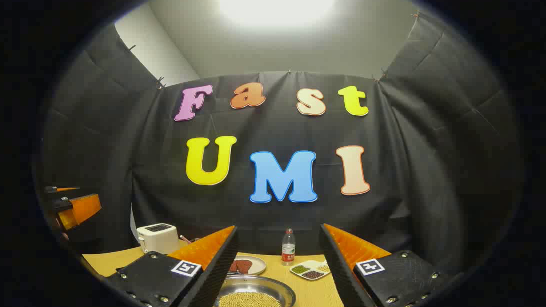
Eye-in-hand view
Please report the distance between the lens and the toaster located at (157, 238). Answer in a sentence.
The camera's distance to the toaster located at (157, 238) comes out to 46.3 centimeters.
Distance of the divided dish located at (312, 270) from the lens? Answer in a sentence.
The divided dish located at (312, 270) is at a depth of 48.9 centimeters.
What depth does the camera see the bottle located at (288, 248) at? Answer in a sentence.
The bottle located at (288, 248) sits 58.8 centimeters from the camera.
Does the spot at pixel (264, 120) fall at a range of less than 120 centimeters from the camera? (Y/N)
Y
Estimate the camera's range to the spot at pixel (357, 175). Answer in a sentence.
The camera sees the spot at pixel (357, 175) at a depth of 76.4 centimeters.
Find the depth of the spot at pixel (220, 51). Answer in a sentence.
Looking through the camera, the spot at pixel (220, 51) is about 191.3 centimeters away.
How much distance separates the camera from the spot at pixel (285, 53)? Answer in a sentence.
The spot at pixel (285, 53) appears at a camera distance of 201.0 centimeters.
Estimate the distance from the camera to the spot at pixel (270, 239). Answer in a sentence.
Measured from the camera, the spot at pixel (270, 239) is 72.2 centimeters away.
